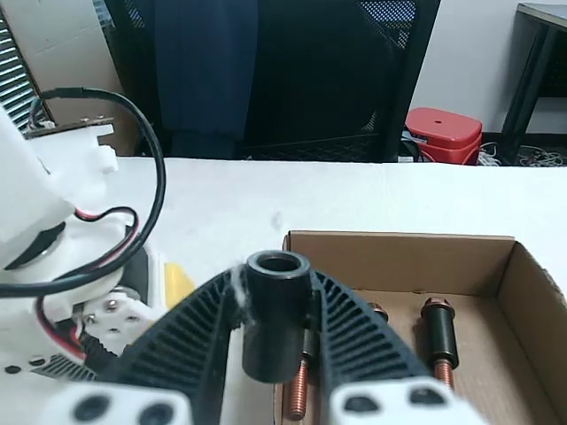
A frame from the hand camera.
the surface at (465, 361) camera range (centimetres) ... 23.0
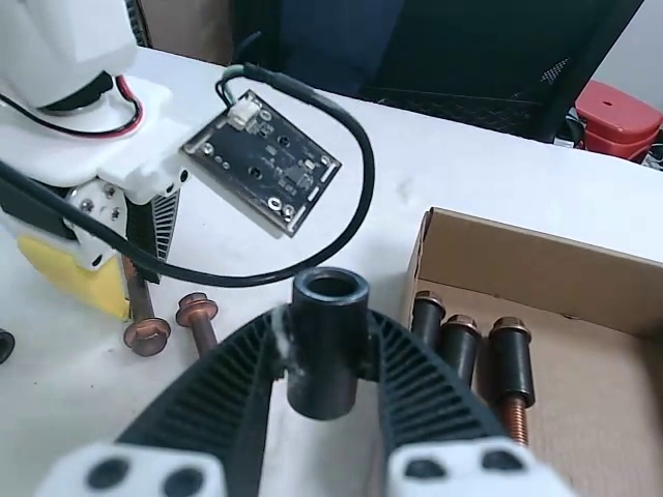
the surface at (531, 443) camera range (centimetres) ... 20.6
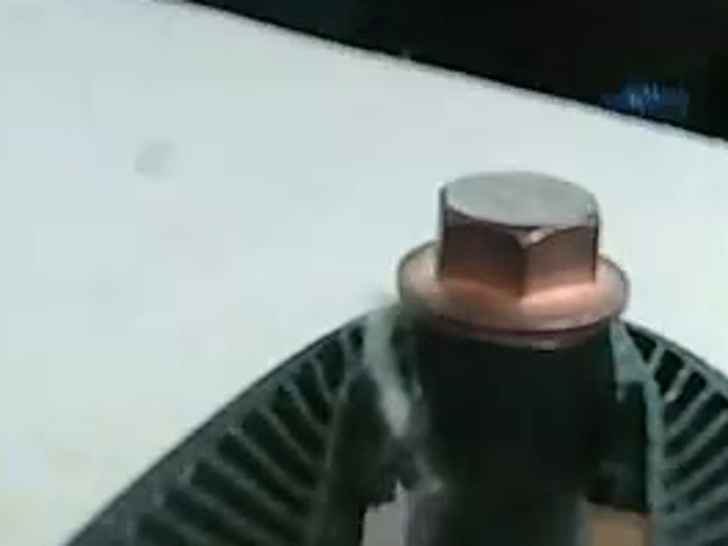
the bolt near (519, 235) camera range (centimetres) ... 11.2
